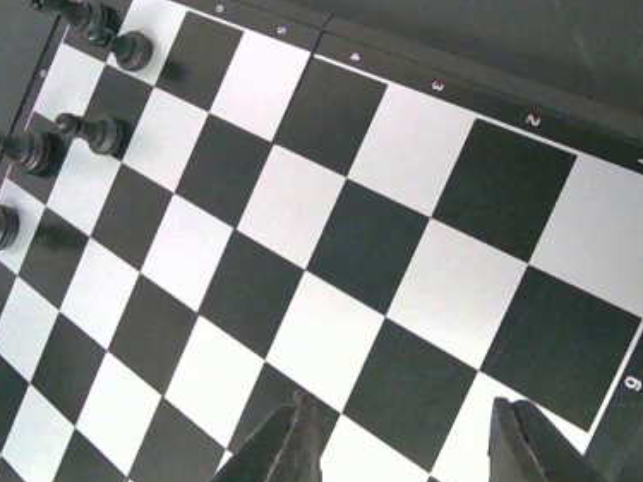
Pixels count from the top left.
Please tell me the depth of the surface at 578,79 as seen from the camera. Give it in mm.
It's about 186 millimeters away.

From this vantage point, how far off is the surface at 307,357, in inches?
8 inches from the camera.

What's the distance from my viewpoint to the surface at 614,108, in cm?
17 centimeters.

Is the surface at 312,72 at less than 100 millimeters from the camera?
No.

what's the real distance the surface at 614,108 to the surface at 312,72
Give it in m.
About 0.10 meters, straight-line.

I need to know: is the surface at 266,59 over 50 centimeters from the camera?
No.

